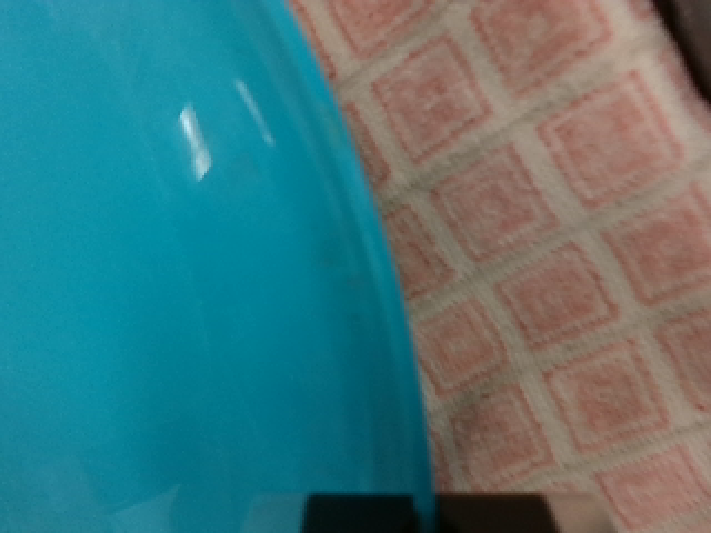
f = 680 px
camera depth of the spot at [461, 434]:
13.8 cm.
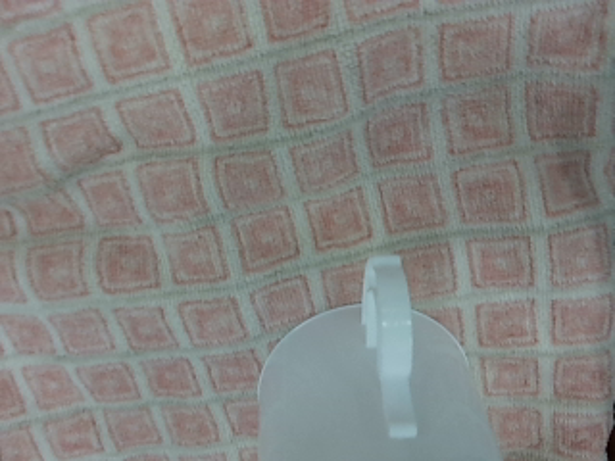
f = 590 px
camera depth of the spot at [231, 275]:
17.6 cm.
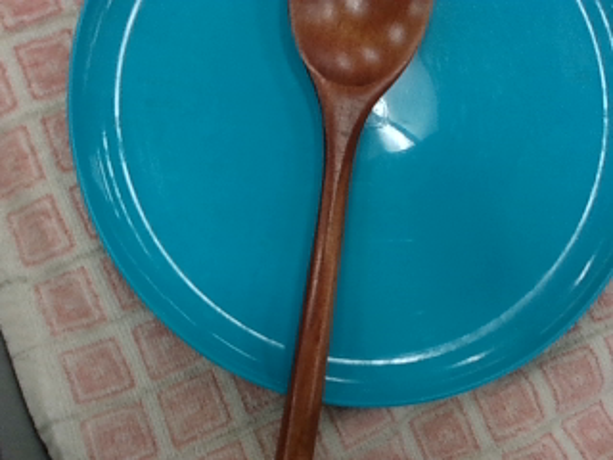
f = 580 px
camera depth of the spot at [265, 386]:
17.0 cm.
